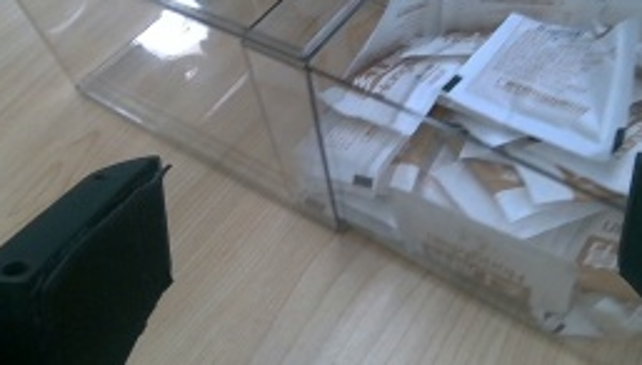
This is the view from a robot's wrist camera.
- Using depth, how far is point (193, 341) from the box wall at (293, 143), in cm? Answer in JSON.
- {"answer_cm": 9.2}
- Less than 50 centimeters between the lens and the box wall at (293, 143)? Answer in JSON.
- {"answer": true}
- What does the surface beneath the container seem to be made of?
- It seems to be made of light-coloured wood or a wood-effect laminate.
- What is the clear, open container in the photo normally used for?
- It is normally used for holding and organizing small items.
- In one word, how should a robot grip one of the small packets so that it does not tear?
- Gently
